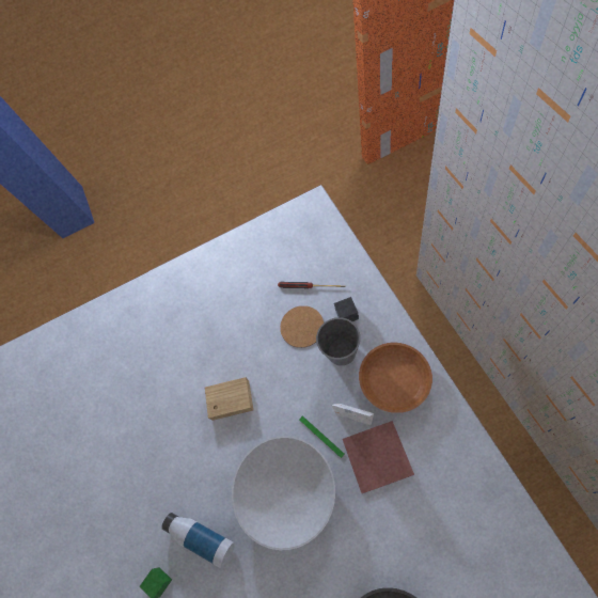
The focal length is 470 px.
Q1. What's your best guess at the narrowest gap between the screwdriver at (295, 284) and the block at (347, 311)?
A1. 3.7 cm.

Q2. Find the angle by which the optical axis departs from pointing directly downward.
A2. 26 degrees.

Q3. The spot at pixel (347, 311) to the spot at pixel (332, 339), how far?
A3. 6.1 cm.

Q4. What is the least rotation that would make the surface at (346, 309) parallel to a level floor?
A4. 1 degree.

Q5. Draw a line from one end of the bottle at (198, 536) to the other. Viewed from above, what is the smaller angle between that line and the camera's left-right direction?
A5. 25 degrees.

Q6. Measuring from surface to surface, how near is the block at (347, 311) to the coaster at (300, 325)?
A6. 3.0 cm.

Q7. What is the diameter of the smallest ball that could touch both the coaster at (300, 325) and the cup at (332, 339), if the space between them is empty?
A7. 2.3 cm.

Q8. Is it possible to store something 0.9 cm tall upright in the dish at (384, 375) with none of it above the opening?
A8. Yes.

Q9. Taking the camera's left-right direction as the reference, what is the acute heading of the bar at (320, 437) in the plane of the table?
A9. 42 degrees.

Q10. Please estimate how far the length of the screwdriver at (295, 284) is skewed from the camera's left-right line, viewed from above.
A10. 6 degrees.

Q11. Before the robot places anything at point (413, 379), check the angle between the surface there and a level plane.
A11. 0 degrees.

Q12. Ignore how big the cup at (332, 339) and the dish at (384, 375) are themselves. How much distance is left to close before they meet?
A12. 1.6 cm.

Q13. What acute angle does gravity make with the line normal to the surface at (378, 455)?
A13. 0 degrees.

